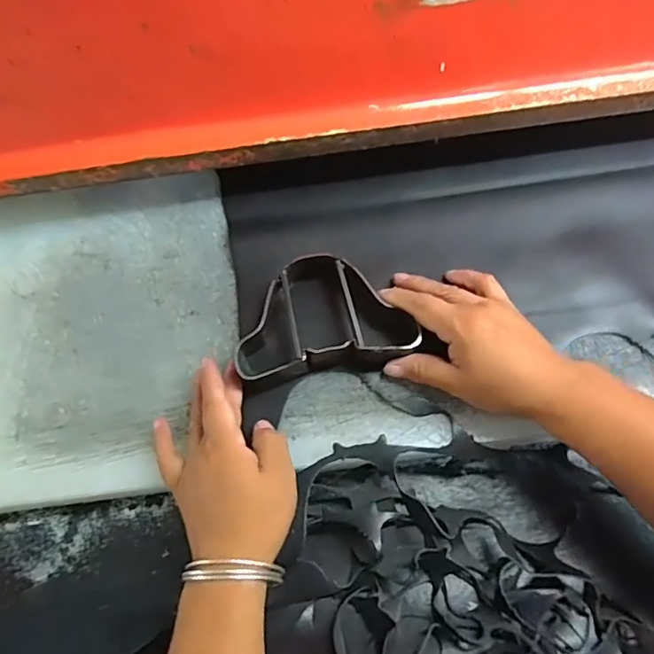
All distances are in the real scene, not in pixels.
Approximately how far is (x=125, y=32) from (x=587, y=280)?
0.406 metres

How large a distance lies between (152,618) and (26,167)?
368mm

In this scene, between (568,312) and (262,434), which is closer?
(262,434)

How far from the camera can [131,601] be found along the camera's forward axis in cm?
38.9

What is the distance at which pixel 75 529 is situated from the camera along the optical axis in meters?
0.417

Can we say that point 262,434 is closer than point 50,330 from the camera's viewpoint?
Yes

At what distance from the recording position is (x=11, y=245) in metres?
0.477

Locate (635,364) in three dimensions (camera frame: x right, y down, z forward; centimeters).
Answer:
(24.5, 3.0, 41.7)

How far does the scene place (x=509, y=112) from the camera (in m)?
0.448

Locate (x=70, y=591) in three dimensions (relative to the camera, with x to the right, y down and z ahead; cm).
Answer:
(-19.3, 19.9, 39.5)

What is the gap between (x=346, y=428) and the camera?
1.332ft

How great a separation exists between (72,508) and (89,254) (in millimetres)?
217

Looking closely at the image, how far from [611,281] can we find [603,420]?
16.0cm

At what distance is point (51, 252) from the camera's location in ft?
1.561

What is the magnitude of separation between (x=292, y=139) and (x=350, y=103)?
5.6 cm

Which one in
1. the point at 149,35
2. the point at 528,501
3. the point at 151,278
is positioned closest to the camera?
the point at 149,35

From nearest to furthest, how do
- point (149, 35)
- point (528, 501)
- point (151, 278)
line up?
1. point (149, 35)
2. point (528, 501)
3. point (151, 278)

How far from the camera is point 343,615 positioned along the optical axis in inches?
14.80

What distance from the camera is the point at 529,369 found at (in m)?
0.357

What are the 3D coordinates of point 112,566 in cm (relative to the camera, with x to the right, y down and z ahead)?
(-16.4, 18.4, 40.4)

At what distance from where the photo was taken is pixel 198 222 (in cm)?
48.6

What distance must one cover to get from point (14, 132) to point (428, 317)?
0.355m

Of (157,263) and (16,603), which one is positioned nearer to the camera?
(16,603)
